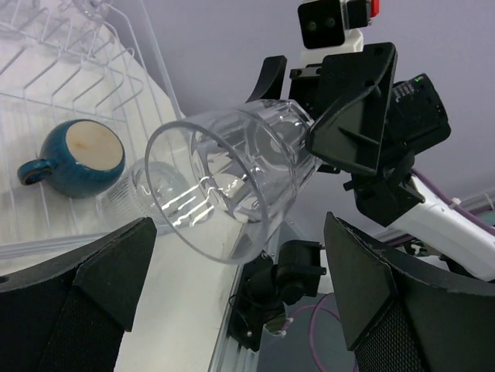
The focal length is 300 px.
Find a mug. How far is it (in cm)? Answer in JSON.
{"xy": [81, 160], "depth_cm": 31.3}
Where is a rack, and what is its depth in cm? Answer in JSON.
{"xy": [91, 84], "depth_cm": 47.8}
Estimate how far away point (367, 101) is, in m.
0.224
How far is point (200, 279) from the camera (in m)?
0.485
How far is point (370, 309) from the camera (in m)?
0.094
